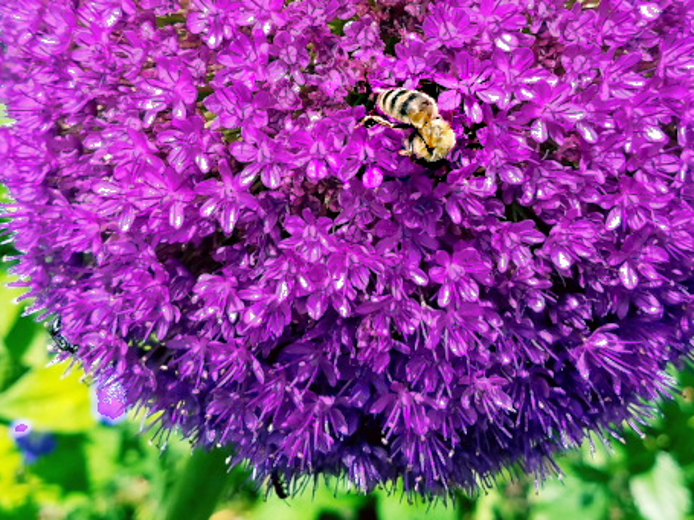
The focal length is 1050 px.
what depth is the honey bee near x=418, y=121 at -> I'd say 6.3 inches.
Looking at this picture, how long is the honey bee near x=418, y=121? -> Roughly 0.6 inches.
